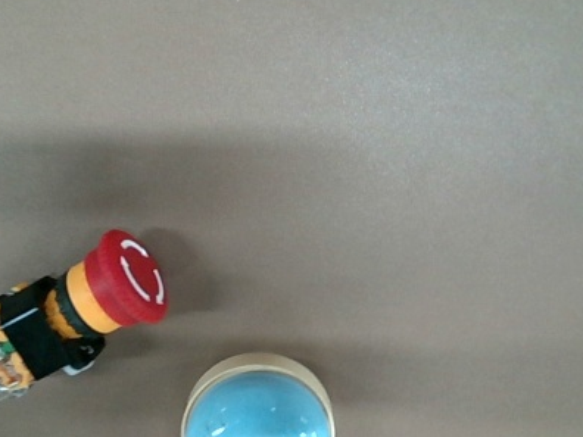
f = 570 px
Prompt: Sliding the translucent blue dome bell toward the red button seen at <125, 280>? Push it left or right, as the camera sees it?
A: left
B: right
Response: A

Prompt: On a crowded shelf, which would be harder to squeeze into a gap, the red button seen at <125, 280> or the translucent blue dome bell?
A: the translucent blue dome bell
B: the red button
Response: A

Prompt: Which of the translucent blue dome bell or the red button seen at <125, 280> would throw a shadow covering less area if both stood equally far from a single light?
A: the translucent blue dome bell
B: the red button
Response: B

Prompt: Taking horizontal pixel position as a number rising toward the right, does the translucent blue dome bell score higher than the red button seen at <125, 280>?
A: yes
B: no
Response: A

